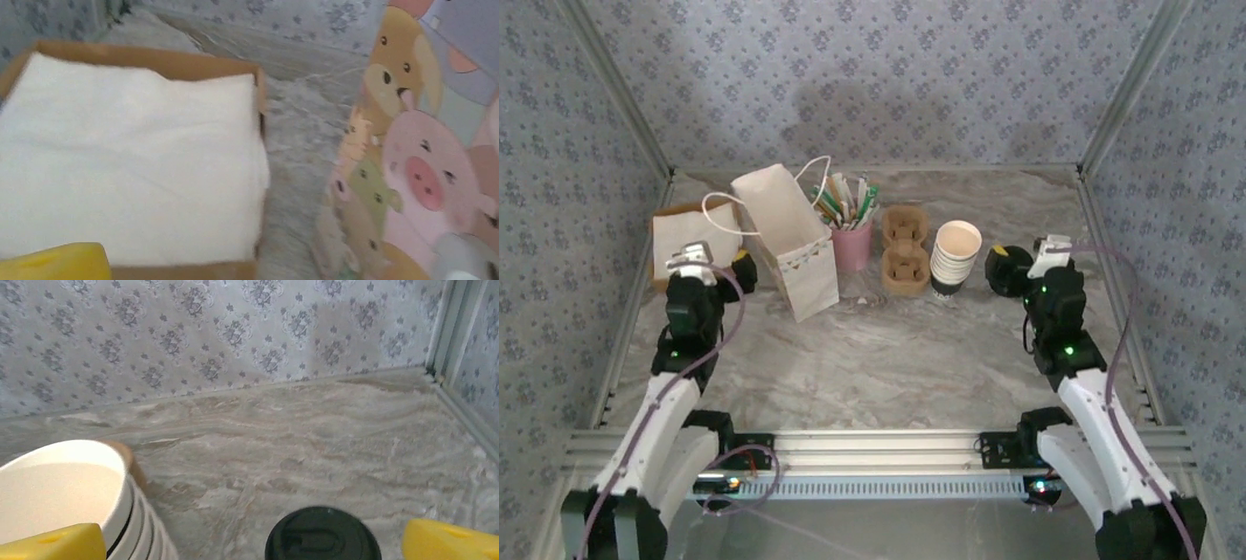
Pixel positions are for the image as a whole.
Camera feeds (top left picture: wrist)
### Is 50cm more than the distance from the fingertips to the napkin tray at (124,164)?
yes

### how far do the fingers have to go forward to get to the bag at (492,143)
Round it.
2in

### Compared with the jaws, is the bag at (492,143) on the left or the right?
right

